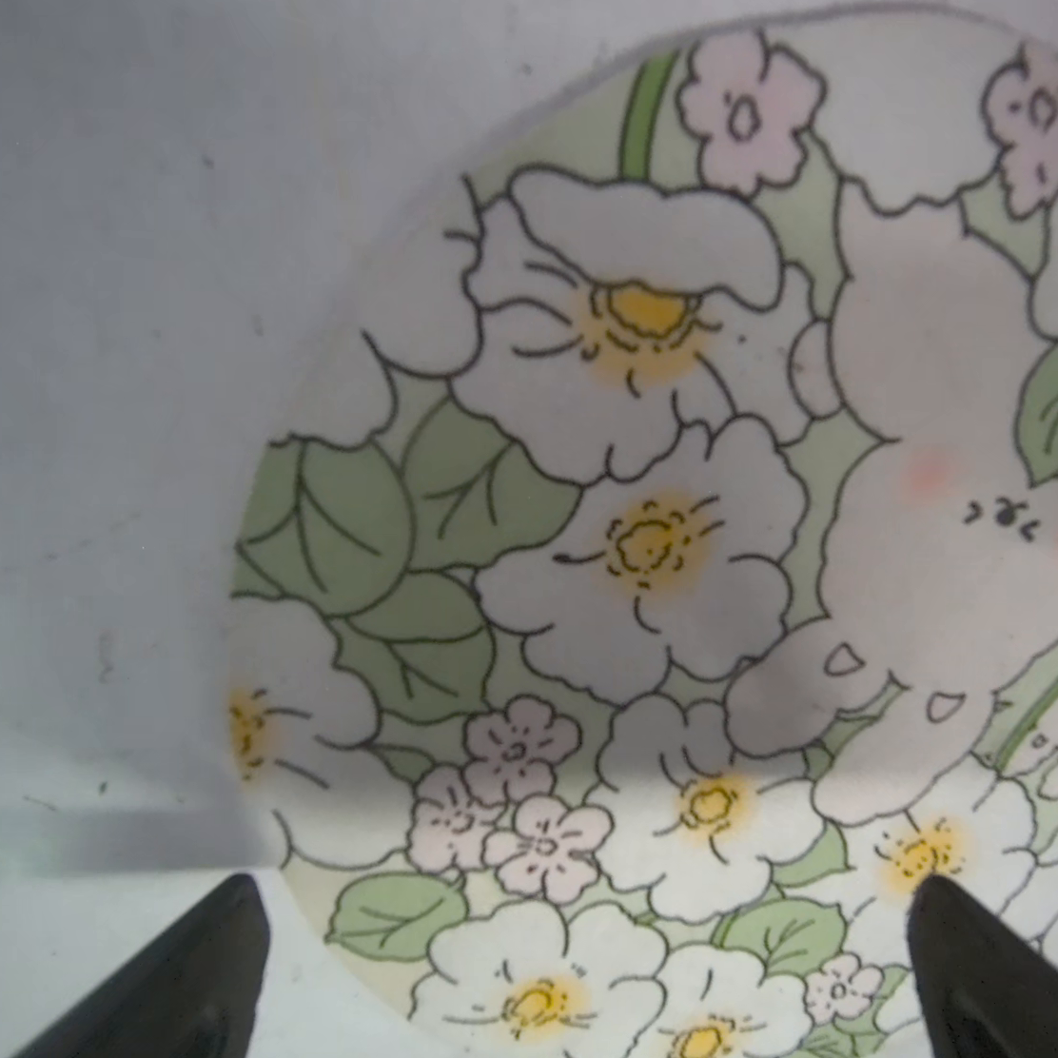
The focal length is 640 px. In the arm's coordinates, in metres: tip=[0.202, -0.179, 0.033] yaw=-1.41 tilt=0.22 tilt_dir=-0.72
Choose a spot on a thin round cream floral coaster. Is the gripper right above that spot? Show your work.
Thin round cream floral coaster: at (685, 530)
Going straight down, the gripper lands at: (586, 834)
Offset right in the picture ≈ 0.015 m
Offset up in the picture ≈ 0.051 m
Picture right, in the arm's axes = (cos(yaw), sin(yaw)) = (cos(-1.41), sin(-1.41)) = (0.160, -0.987)
Picture up, in the arm's axes = (-sin(yaw), cos(yaw)) = (0.987, 0.160)
Move = offset right · picture right + offset up · picture up = 0.015 · (0.160, -0.987) + 0.051 · (0.987, 0.160) = (0.053, -0.007) m
New position = tip + move = (0.202, -0.179) + (0.053, -0.007) = (0.255, -0.186) m
Distance to move = √(0.053² + (-0.007)²) = 0.053 m
Lined up (within 0.02 m)? 0.053 ≥ 0.02, so no
